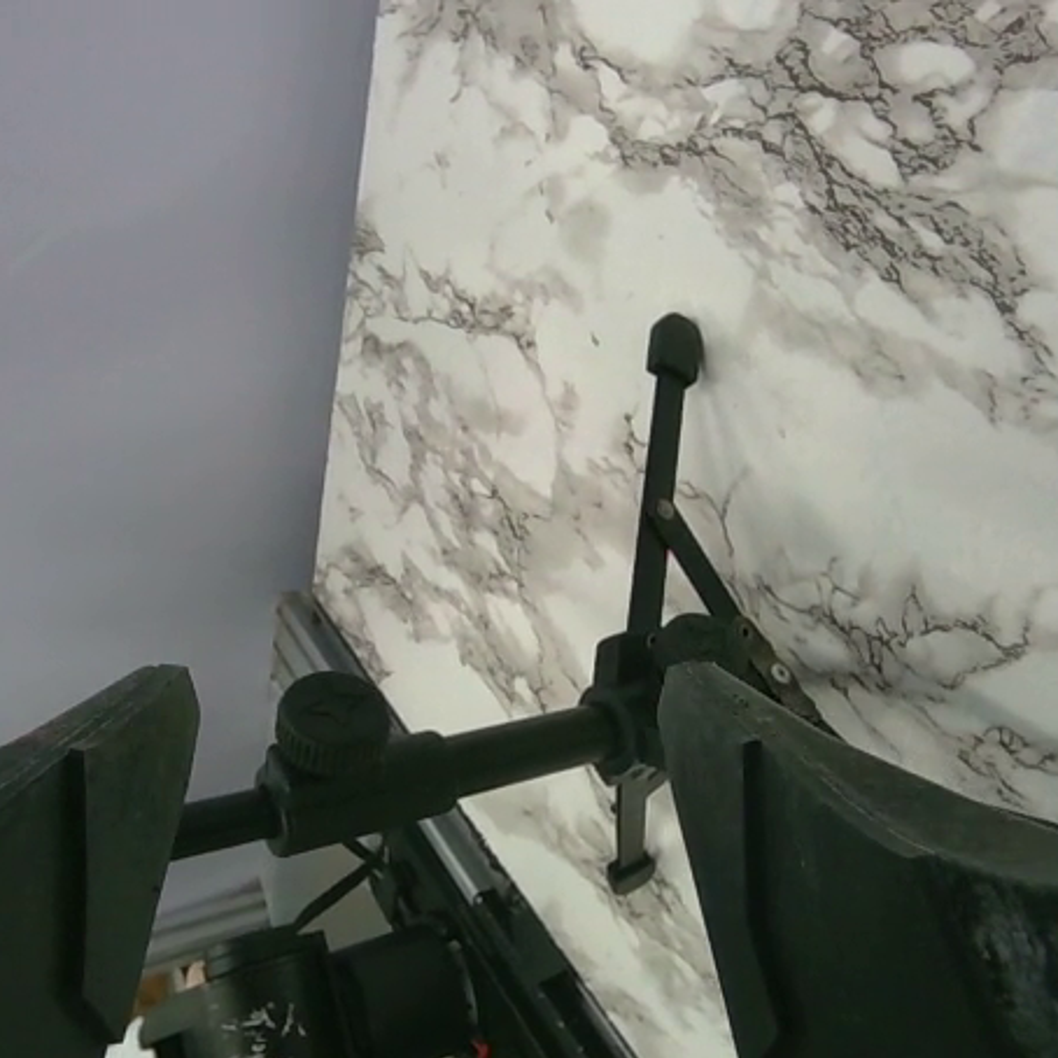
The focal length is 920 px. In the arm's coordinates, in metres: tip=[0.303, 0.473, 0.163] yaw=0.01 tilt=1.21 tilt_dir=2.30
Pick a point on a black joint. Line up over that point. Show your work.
Black joint: pixel (674, 355)
Where the gripper would land: (956, 614)
Gap right in the picture: about -0.080 m
Gap up in the picture: about 0.070 m
Picture right, in the arm's axes = (cos(yaw), sin(yaw)) = (cos(0.01), sin(0.01)) = (1.000, 0.010)
Picture up, in the arm's axes = (-sin(yaw), cos(yaw)) = (-0.010, 1.000)
Move = gap right * picture right + gap up * picture up = -0.080 * (1.000, 0.010) + 0.070 * (-0.010, 1.000) = (-0.081, 0.069) m
New position = tip + move = (0.303, 0.473) + (-0.081, 0.069) = (0.222, 0.542) m
Distance to move = sqrt((-0.081)^2 + 0.069^2) = 0.106 m
Lined up before the move (within 0.02 m)? 0.106 >= 0.02, so no
